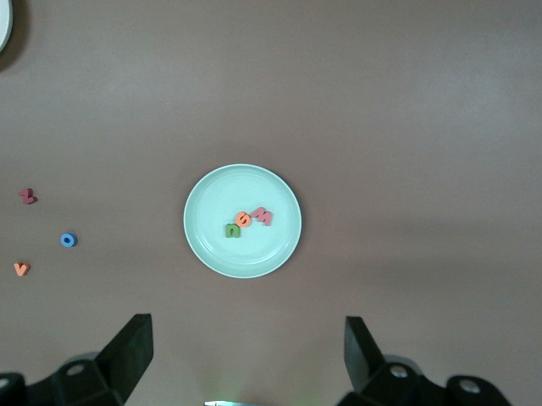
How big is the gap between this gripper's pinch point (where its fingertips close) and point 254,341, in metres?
0.505

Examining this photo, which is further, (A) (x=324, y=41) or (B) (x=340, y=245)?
(B) (x=340, y=245)

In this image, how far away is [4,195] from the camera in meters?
0.588

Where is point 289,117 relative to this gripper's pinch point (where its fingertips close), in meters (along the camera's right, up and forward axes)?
(0.037, 0.202, 0.375)

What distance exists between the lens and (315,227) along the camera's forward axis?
57.5 centimetres

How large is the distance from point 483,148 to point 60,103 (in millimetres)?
711

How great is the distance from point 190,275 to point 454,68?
565 mm

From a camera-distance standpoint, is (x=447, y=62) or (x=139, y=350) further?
(x=447, y=62)

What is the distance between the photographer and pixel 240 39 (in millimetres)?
517

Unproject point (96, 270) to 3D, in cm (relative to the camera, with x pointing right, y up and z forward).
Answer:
(-33.0, -12.4, 61.0)

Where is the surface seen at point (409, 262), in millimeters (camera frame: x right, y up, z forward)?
(242, -104, 580)

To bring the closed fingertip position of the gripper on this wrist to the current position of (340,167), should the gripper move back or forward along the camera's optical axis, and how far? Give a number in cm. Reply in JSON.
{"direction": "forward", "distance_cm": 38.8}

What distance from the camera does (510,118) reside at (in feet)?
1.718

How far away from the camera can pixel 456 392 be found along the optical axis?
9.4 cm

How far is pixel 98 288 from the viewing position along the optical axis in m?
0.618

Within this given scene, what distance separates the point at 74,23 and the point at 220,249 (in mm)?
441

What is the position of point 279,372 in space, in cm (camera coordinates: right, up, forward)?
(1.3, -33.0, 63.8)

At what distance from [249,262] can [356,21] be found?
0.431m

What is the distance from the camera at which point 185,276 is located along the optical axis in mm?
605

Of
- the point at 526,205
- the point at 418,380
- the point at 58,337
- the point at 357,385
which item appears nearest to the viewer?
the point at 418,380

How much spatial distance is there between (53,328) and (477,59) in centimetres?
89.9

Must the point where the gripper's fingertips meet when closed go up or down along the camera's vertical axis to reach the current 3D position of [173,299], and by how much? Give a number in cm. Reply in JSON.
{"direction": "down", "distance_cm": 11.9}

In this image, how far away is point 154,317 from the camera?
2.052 ft

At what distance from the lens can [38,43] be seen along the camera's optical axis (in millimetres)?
532

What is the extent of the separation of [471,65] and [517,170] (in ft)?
0.622

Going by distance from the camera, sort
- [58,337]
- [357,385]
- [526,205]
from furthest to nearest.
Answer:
[58,337]
[526,205]
[357,385]

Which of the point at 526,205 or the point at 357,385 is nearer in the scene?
the point at 357,385
